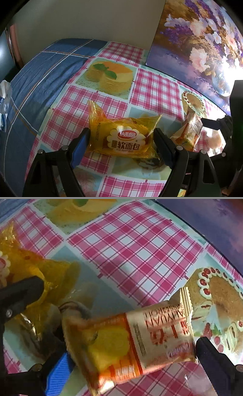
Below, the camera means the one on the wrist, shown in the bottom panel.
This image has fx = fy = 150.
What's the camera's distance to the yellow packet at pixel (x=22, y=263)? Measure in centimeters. About 9.5 centimeters.
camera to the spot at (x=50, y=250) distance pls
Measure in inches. About 5.7 inches.
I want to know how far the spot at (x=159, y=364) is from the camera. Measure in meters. About 0.085 meters.
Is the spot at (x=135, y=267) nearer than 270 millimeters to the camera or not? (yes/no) Yes.
